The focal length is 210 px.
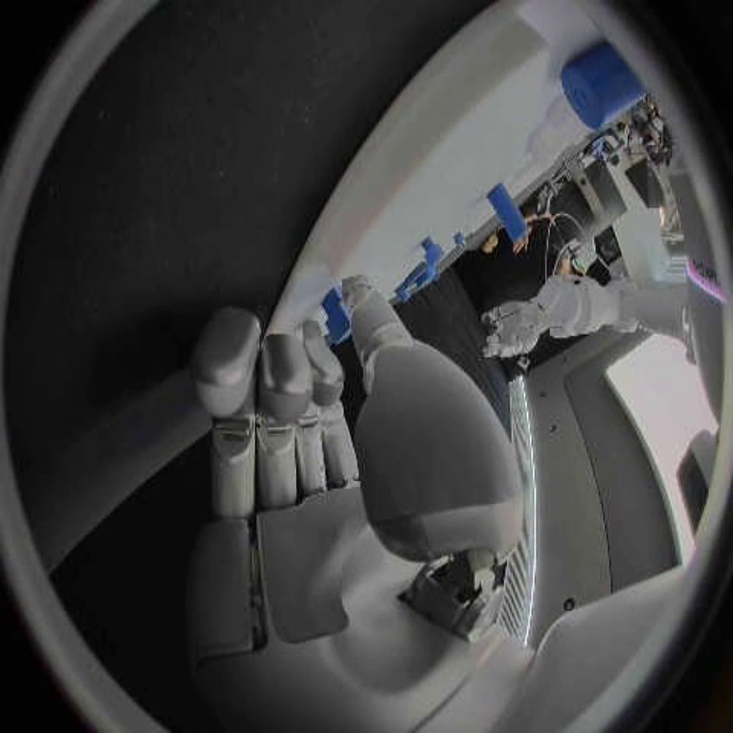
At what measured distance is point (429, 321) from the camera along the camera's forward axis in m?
1.41

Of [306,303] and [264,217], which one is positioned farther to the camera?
[306,303]

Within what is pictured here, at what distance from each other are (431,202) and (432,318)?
4.893 feet

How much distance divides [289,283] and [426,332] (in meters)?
1.32

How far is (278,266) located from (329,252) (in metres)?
0.03

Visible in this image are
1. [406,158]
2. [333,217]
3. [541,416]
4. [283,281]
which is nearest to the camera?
[406,158]

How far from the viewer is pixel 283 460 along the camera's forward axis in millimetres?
87

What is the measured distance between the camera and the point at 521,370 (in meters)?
2.50

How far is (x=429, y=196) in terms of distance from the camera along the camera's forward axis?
2.94 inches

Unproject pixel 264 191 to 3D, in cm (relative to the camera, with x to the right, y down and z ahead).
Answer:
(-2.9, -4.3, 5.0)

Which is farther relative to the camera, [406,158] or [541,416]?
[541,416]

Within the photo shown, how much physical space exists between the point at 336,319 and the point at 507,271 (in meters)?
3.16

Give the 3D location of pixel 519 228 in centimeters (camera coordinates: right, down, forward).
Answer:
(11.7, -8.1, 11.1)

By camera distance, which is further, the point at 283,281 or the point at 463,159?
the point at 283,281

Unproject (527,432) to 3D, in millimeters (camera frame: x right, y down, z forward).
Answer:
(1899, 612, 1835)

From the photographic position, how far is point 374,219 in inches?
2.60

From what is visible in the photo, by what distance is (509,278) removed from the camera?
2.31 m

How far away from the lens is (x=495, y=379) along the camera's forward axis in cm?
223.6

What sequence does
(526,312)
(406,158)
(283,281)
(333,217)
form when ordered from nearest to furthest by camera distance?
(406,158), (333,217), (283,281), (526,312)

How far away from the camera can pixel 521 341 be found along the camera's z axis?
33.1cm

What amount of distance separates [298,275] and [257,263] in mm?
22

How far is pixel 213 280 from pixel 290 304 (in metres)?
0.05

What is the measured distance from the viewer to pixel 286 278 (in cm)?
9.9
